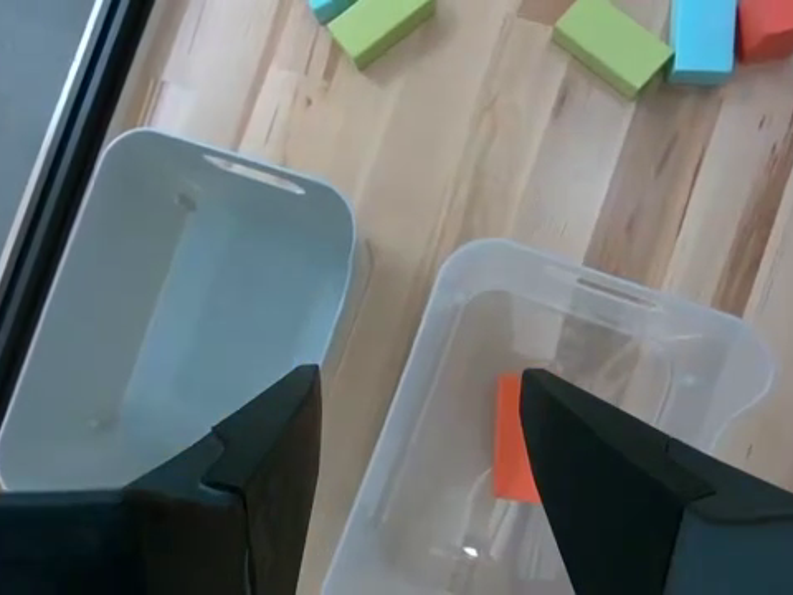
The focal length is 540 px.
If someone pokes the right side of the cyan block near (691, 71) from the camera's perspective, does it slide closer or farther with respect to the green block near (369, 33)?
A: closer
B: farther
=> A
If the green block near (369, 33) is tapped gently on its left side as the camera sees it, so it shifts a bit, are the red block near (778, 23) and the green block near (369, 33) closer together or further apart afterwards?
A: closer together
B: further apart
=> A
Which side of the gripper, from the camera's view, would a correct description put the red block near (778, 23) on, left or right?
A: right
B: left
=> A
